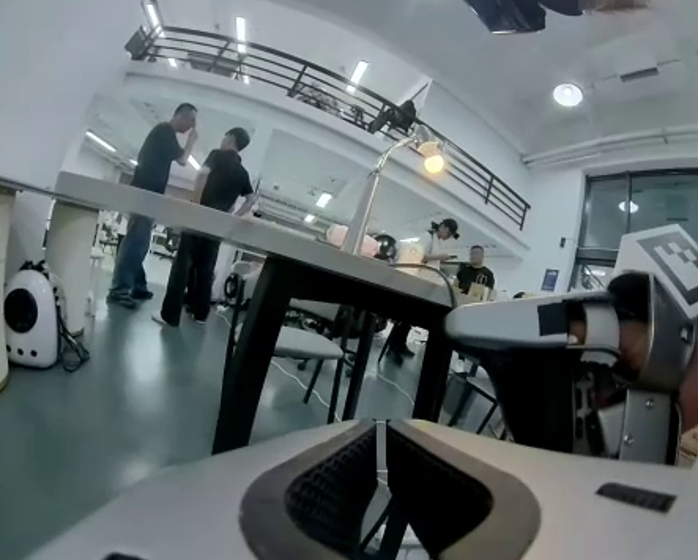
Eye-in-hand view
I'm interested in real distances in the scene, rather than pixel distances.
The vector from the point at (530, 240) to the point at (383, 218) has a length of 3.22 meters.
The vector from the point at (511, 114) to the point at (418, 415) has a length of 6.08 meters.
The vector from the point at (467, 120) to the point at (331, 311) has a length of 4.88 meters.
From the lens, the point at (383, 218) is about 5.17 meters away.
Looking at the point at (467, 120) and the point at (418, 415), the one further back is the point at (467, 120).
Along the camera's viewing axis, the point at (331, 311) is 1.17 meters out.
